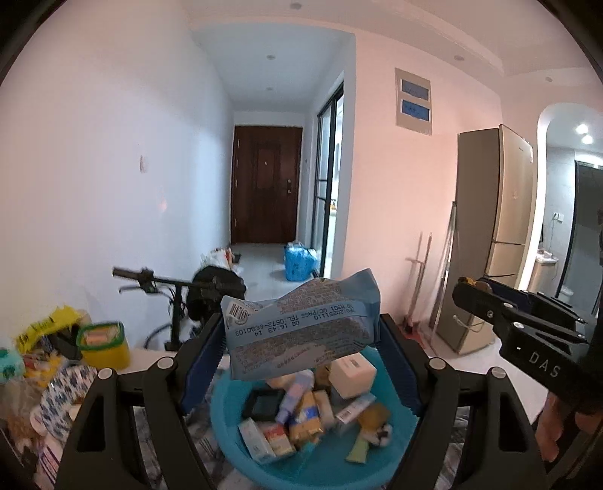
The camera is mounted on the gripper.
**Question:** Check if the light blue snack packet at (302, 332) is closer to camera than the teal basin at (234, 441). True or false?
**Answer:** True.

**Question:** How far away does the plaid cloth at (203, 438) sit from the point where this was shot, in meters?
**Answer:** 0.273

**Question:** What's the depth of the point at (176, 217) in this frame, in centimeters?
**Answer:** 159.7

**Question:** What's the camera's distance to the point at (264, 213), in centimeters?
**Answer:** 402.1

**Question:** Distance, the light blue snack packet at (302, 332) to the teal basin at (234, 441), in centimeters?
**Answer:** 26.7

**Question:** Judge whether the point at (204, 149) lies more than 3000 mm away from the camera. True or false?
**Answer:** False.

